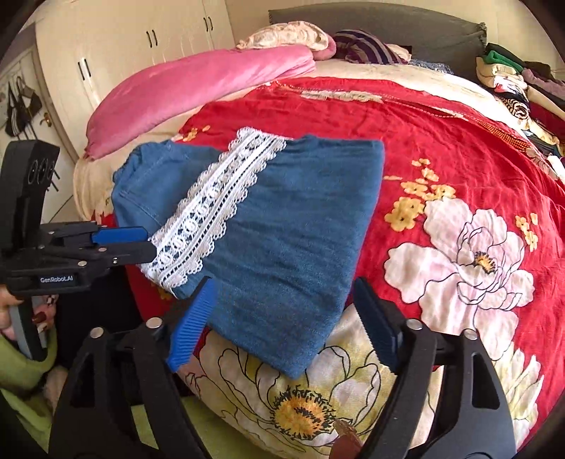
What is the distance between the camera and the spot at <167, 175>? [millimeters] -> 248 millimeters
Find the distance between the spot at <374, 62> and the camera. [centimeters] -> 102.7 centimeters
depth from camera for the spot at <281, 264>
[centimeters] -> 15.7 centimeters
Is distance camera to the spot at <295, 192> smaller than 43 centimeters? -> yes
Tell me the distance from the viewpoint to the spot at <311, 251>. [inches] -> 6.2 inches
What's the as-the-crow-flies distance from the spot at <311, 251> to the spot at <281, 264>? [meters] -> 0.024 meters
